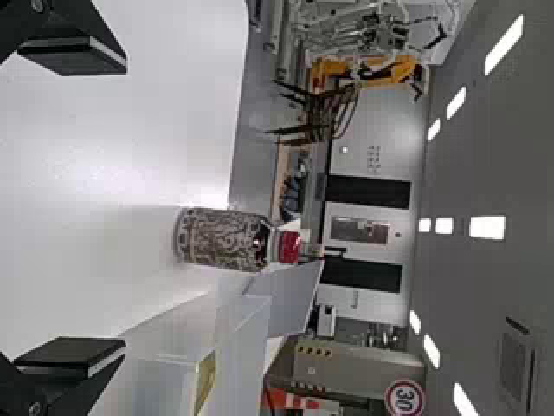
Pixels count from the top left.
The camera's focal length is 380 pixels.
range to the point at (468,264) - 541.2 centimeters
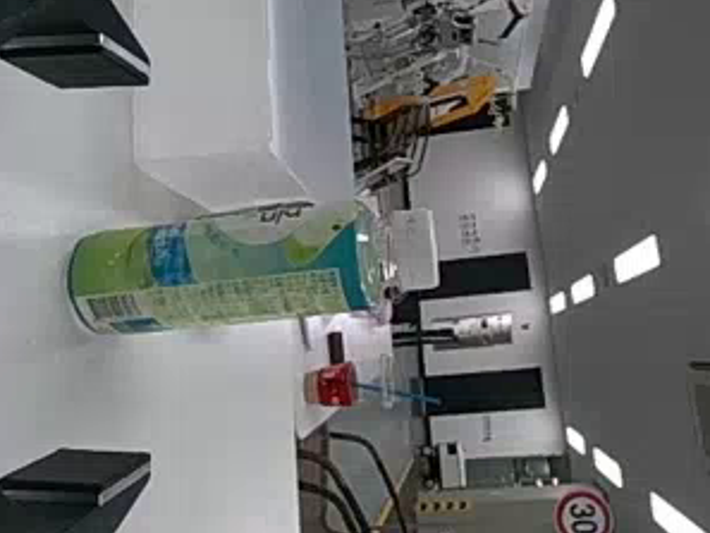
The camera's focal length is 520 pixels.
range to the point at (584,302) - 699.6 centimeters
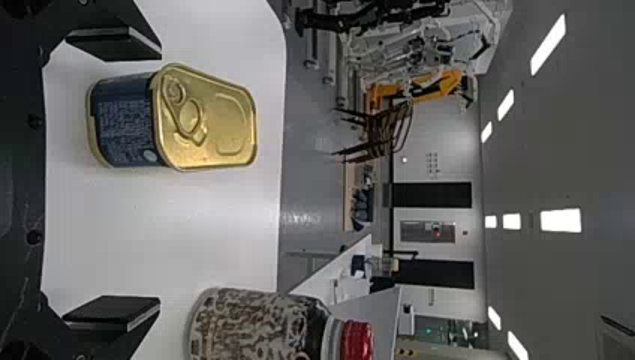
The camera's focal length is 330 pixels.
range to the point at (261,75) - 37.4 centimeters
